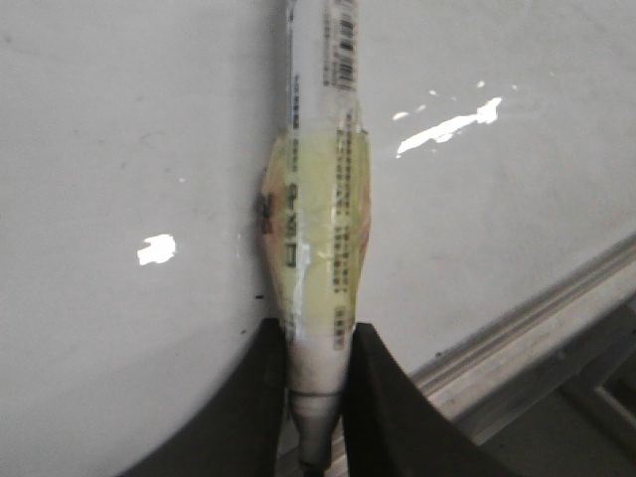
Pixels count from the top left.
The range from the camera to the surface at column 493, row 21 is 6 inches.
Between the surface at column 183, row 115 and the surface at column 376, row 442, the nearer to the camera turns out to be the surface at column 376, row 442.
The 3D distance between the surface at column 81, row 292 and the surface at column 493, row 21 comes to 6 inches.
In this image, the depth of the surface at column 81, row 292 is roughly 4 inches.
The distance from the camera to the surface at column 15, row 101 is 4 inches.
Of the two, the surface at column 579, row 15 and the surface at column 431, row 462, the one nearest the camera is the surface at column 431, row 462.
